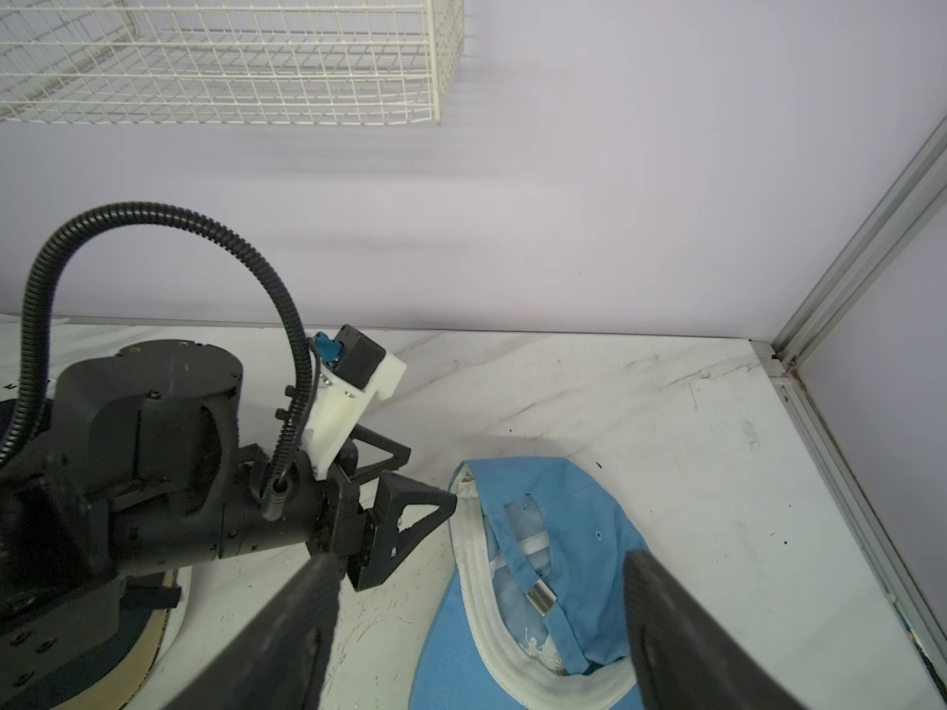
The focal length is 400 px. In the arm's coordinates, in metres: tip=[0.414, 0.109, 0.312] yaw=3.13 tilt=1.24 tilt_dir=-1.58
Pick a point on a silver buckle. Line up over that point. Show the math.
Silver buckle: pixel (541, 599)
Going straight down, the gripper lands at: (482, 703)
Gap right in the picture ≈ 0.051 m
Gap up in the picture ≈ 0.064 m
Picture right, in the arm's axes = (cos(yaw), sin(yaw)) = (cos(3.13), sin(3.13)) = (-1.000, 0.012)
Picture up, in the arm's axes = (-sin(yaw), cos(yaw)) = (-0.012, -1.000)
Move = gap right × picture right + gap up × picture up = 0.051 × (-1.000, 0.012) + 0.064 × (-0.012, -1.000) = (-0.052, -0.063) m
New position = tip + move = (0.414, 0.109) + (-0.052, -0.063) = (0.362, 0.046) m
Length of the move = √((-0.052)² + (-0.063)²) = 0.082 m
Lined up before the move (within 0.02 m)? 0.082 ≥ 0.02, so no
